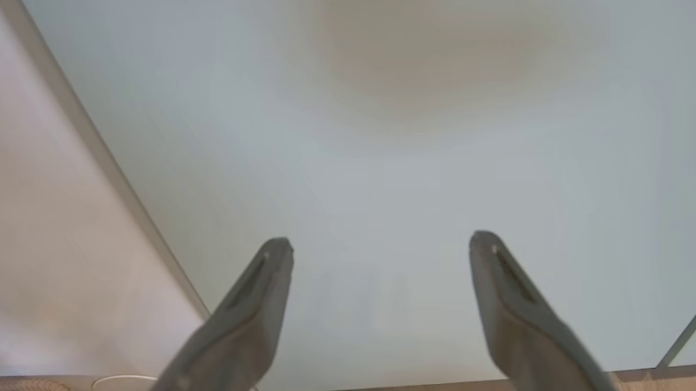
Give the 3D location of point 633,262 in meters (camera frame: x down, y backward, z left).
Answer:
(0.051, -0.309, -0.213)

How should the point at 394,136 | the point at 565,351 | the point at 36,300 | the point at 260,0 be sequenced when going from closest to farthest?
the point at 565,351, the point at 260,0, the point at 394,136, the point at 36,300

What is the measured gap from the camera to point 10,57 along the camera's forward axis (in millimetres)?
205

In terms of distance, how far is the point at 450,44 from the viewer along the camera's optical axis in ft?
0.649

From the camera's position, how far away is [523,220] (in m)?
0.278

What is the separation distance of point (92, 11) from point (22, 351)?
34.9 centimetres

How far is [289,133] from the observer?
232mm

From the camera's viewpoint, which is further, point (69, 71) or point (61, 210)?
point (61, 210)

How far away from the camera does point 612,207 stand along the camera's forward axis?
0.886 ft

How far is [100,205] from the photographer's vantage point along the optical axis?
0.268 metres

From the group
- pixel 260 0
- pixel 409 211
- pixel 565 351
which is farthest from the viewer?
pixel 409 211

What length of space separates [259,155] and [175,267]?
0.416 feet

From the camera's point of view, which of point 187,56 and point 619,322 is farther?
point 619,322

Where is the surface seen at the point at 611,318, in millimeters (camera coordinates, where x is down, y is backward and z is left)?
(108, -364, -230)

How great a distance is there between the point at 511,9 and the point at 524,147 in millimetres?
80

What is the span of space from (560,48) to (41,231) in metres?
0.320

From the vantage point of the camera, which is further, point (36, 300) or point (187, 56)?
point (36, 300)

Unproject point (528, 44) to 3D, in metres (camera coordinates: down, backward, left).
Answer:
(-0.071, -0.198, -0.084)

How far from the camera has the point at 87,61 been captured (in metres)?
0.205

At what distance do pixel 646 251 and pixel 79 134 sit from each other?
37.1 centimetres

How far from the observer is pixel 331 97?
0.713 feet

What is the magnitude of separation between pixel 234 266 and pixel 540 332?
0.854 feet

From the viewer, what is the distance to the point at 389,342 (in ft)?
1.258
